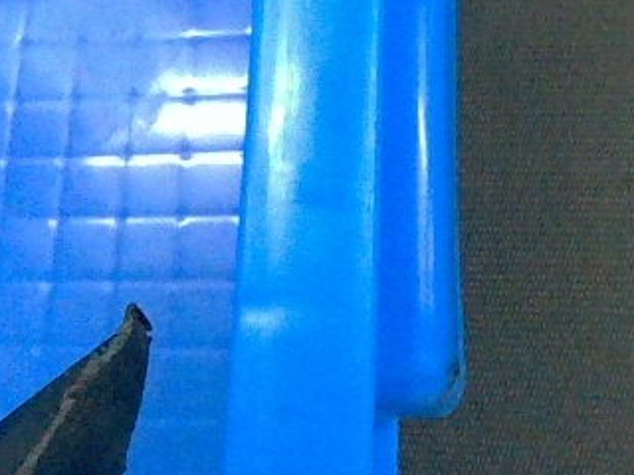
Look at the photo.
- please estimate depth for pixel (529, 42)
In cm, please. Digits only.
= 27.0
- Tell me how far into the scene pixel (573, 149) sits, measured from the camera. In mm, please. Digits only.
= 258
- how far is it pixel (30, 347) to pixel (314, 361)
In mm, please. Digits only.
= 214
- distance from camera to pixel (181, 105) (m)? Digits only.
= 0.276
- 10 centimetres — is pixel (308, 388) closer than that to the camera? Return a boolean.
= True
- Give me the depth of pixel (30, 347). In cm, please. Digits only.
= 27.0
